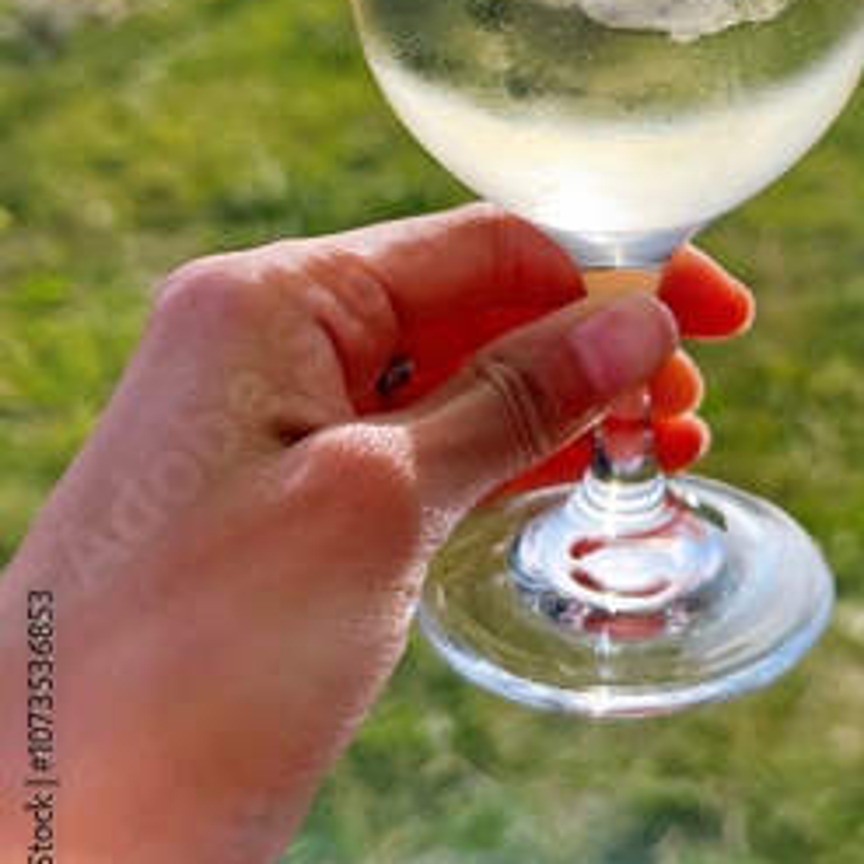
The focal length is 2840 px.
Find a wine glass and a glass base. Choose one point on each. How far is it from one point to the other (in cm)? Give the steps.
Wine glass: pixel (617, 138), depth ≈ 44.5 cm
Glass base: pixel (641, 634), depth ≈ 48.4 cm
Offset across the image ≈ 8.5 cm
Depth offset = 48.4 − 44.5 = 3.9 cm
Total distance = √(offset across the image² + depth offset²) = √(8.5² + 3.9²) = 9.4 cm
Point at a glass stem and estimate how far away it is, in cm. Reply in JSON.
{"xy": [624, 435], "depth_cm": 49.8}
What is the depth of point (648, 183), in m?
0.456
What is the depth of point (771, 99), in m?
0.453
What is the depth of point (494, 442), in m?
0.448
